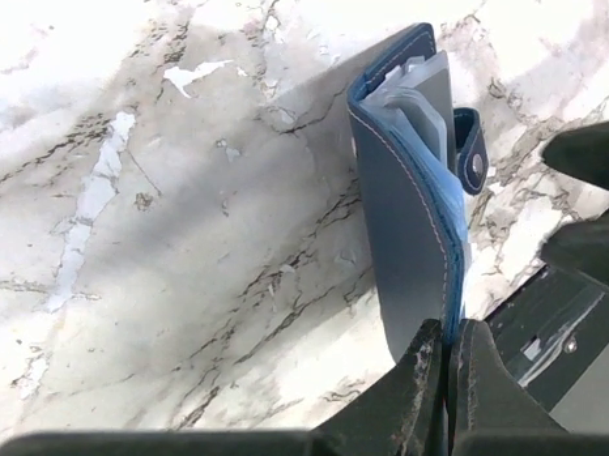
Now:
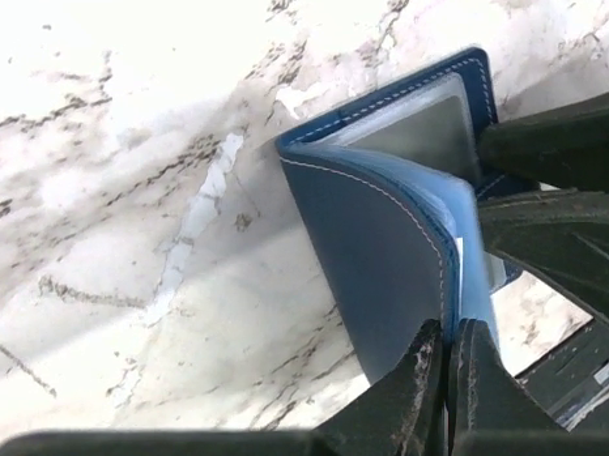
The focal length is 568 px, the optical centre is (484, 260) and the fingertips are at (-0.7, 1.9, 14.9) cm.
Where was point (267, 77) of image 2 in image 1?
[152, 56]
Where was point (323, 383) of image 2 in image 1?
[246, 367]
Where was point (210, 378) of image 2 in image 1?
[125, 365]
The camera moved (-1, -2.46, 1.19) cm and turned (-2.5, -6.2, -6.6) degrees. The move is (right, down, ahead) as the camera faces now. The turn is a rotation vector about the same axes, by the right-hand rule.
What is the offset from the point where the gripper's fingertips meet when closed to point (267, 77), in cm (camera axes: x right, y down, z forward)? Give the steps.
Match in image 1: (152, 56)
Lens distortion: small
Without the rotation = (152, 56) rotated by (2.5, 6.2, 6.6) degrees = (250, 7)
Parallax in y = 7 - 77 = -70 px
Pixels from centre = 7 - 260 = -253 px
Depth = (focal length * move down - pixels from centre * move ahead) / parallax = (568 * (-2.46) - (-253) * 1.19) / (-70) = (-1397.28 - (-301.07)) / (-70) = -1096.21 / (-70) = 15.7 cm
Right of the camera = (x - centre x) * depth / focal length = (267 - 484) * 15.7 / 568 = -6.0 cm
Down from the camera = (y - centre y) * depth / focal length = (77 - 260) * 15.7 / 568 = -5.1 cm
From the fingertips = (right, down, depth) - fingertips = (-6.0, -5.1, 15.7) - (-0.7, 1.9, 14.9) = (-5.3, -7.0, 0.8) cm
Between the fingers? no
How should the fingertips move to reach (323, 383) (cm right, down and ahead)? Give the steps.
Match in image 1: (246, 367)
Lens distortion: small
Without the rotation = (246, 367) rotated by (2.5, 6.2, 6.6) degrees = (308, 315)
Parallax in y = 315 - 383 = -68 px
Pixels from centre = 315 - 260 = 55 px
Depth = (focal length * move down - pixels from centre * move ahead) / parallax = (568 * (-2.46) - 55 * 1.19) / (-68) = (-1397.28 - 65.45) / (-68) = -1462.73 / (-68) = 21.5 cm
Right of the camera = (x - centre x) * depth / focal length = (323 - 484) * 21.5 / 568 = -6.1 cm
Down from the camera = (y - centre y) * depth / focal length = (383 - 260) * 21.5 / 568 = 4.7 cm
From the fingertips = (right, down, depth) - fingertips = (-6.1, 4.7, 21.5) - (-0.7, 1.9, 14.9) = (-5.4, 2.8, 6.6) cm
Between the fingers? no
